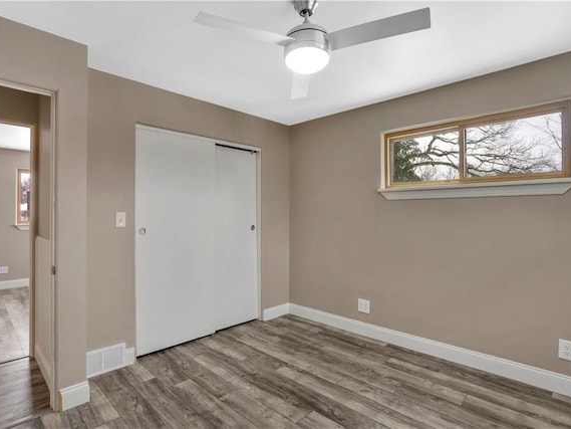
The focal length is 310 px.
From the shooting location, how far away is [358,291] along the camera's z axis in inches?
130

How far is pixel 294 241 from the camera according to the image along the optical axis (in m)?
3.92

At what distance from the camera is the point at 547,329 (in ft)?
7.42

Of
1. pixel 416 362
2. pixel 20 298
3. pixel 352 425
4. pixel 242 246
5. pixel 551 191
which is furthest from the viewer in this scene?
pixel 20 298

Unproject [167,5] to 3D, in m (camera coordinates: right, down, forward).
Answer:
(-0.64, -1.12, 1.65)

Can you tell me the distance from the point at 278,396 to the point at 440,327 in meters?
1.55

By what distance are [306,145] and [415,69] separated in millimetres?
1603

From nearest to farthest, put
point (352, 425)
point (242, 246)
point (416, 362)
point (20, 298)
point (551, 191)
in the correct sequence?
point (352, 425)
point (551, 191)
point (416, 362)
point (242, 246)
point (20, 298)

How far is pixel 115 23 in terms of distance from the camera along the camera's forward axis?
1815 mm

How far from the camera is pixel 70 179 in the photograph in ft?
6.40

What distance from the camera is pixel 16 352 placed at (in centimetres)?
274

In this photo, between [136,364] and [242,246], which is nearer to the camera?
[136,364]

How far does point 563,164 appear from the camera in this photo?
2252 mm

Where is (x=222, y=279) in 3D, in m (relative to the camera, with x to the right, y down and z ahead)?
(-0.69, 0.71, 3.35)

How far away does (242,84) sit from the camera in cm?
267

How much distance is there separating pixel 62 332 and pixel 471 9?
3056 millimetres

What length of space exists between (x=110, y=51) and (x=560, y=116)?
3.21 metres

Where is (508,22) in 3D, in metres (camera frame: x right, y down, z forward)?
(1.29, -1.11, 1.83)

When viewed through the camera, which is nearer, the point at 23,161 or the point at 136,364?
the point at 136,364

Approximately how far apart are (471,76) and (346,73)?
3.34ft

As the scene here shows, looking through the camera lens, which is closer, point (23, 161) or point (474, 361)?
point (474, 361)

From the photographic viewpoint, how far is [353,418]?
6.35 ft

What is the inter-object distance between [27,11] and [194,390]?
8.41 ft
